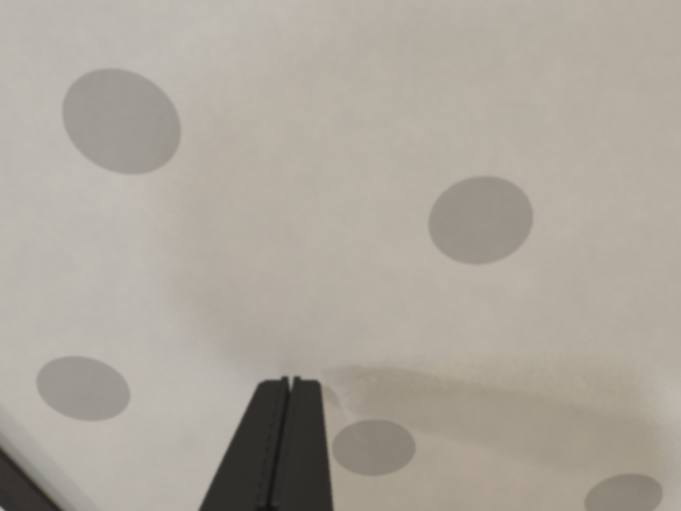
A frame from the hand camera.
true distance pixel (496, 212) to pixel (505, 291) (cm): 1.2
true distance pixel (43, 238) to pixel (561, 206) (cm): 6.3
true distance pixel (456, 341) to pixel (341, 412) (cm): 2.1
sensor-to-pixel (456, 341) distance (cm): 10.3
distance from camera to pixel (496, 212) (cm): 9.1
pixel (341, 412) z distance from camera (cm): 11.1
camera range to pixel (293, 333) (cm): 10.3
